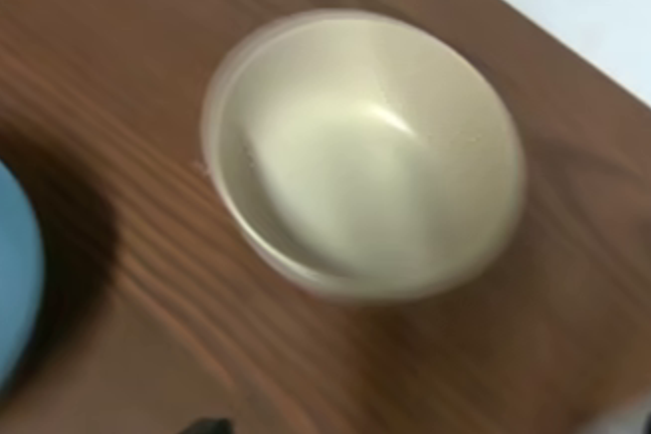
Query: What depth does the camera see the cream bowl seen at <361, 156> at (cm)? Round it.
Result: 41 centimeters
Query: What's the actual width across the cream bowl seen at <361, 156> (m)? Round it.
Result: 0.17 meters
